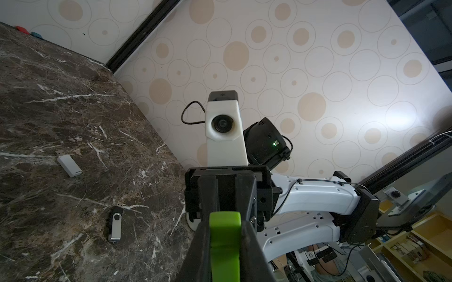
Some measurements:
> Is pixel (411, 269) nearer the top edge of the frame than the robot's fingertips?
No.
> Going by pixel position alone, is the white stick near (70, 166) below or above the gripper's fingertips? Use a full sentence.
In the photo, the white stick near (70, 166) is above the gripper's fingertips.
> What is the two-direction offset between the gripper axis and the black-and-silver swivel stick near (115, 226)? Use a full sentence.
In the tool frame, pointing the fingers straight at the black-and-silver swivel stick near (115, 226) calls for a shift of 19.8cm to the left and 17.3cm down.
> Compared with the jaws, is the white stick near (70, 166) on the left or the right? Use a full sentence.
To center on the white stick near (70, 166), the arm must translate left.
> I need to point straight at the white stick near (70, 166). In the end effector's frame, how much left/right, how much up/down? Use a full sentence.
The in-plane displacement from the gripper axis to the white stick near (70, 166) amounts to 28.3cm to the left and 8.2cm down.
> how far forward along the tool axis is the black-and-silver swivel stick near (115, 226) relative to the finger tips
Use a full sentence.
The forward distance from the fingertips along the gripper's axis to the black-and-silver swivel stick near (115, 226) is 12.8cm.
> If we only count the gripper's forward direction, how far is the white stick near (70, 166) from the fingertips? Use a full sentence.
Ignoring sideways offset, the white stick near (70, 166) is ahead of the fingertips along the approach axis by 17.7cm.
